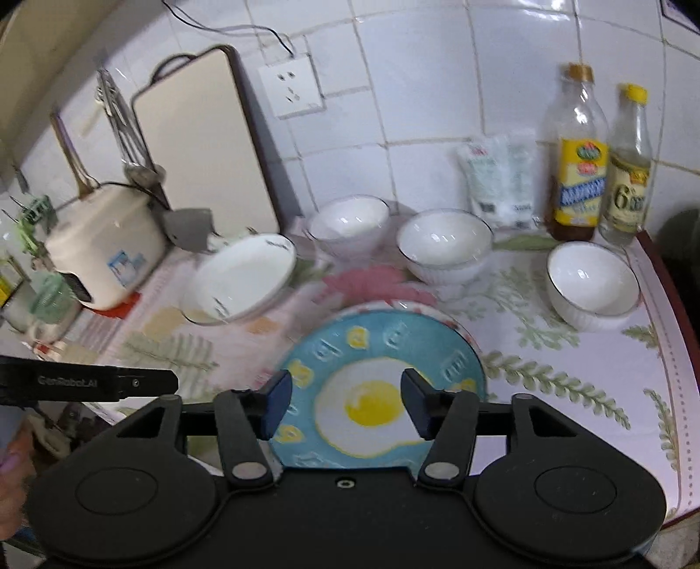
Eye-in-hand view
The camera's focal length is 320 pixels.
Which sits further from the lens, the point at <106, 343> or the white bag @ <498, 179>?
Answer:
the point at <106, 343>
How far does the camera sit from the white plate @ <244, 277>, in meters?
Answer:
0.53 m
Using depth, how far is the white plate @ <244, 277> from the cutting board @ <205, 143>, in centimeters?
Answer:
26 cm
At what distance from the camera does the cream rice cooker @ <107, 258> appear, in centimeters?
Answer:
52 cm
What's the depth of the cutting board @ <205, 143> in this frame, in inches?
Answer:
19 in
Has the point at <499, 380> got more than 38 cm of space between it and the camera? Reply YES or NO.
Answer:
NO
